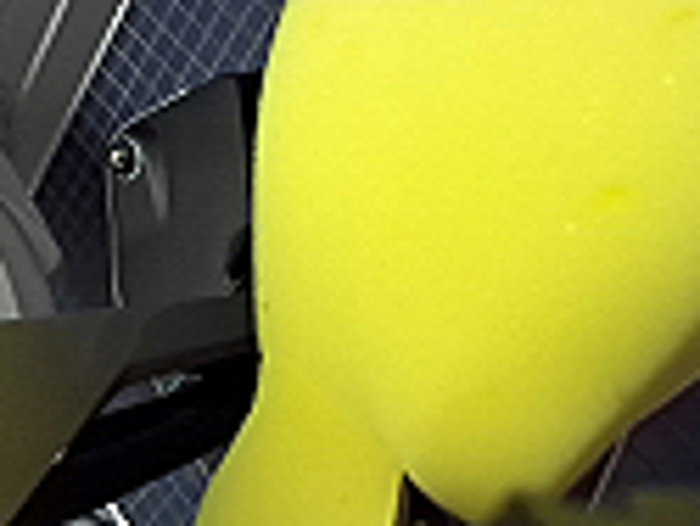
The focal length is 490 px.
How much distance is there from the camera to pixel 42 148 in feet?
3.509

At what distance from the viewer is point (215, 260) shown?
0.544 meters

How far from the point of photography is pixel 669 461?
56.2 centimetres

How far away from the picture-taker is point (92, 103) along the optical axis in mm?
1058

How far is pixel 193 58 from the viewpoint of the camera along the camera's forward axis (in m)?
0.938

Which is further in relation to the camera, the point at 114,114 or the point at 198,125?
the point at 114,114

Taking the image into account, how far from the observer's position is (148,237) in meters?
0.593

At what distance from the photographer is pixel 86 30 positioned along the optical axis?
0.961 meters

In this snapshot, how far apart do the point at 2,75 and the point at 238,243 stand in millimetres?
724

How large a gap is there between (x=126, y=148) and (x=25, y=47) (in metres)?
0.503

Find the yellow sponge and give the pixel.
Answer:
[529,237]

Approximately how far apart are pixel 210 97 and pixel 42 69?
62.3cm

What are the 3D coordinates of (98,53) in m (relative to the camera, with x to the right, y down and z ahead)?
(-0.508, -0.425, 1.006)

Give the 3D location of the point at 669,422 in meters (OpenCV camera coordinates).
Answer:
(0.376, 0.188, 0.557)

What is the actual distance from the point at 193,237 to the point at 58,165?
75.6 centimetres

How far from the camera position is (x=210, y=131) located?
0.544 m
